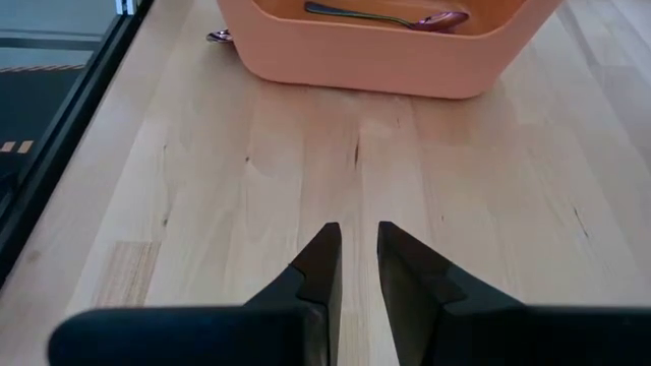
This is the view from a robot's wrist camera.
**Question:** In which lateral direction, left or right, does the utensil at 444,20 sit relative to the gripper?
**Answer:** Right

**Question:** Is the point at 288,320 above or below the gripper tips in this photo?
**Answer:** Below

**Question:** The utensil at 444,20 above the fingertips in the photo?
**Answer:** Yes

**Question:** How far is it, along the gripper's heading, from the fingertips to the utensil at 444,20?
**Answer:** 11.5 in

